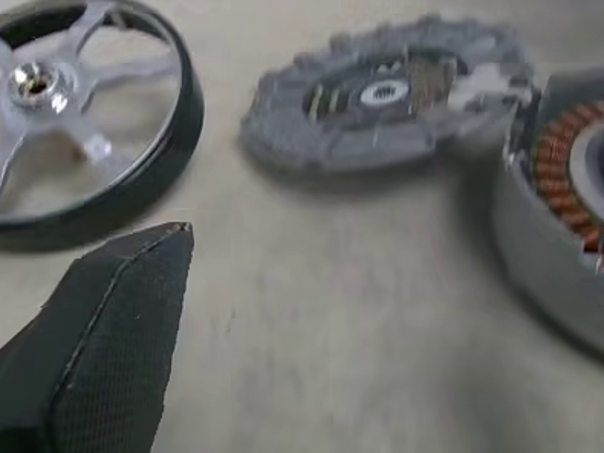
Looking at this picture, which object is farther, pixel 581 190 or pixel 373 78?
pixel 373 78

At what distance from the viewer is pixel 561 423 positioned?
117 mm

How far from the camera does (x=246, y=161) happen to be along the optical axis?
170 millimetres

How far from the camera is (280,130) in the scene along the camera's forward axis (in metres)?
0.161

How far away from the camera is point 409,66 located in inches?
6.86

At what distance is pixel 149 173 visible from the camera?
0.498 feet

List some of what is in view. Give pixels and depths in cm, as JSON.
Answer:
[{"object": "rotor", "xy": [46, 103], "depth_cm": 14.9}]

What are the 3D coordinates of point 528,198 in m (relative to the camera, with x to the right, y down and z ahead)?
(0.048, -0.006, 0.125)

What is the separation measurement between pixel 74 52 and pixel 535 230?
0.123 m

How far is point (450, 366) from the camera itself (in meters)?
0.126

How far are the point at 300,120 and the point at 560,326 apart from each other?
0.272 feet

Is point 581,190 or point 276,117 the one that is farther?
point 276,117

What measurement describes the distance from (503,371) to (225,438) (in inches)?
2.26

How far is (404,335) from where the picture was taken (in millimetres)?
132

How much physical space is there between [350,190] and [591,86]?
2.62 inches

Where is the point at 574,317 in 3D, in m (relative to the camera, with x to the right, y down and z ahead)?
(0.055, 0.018, 0.120)

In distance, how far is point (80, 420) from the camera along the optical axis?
6.3 cm
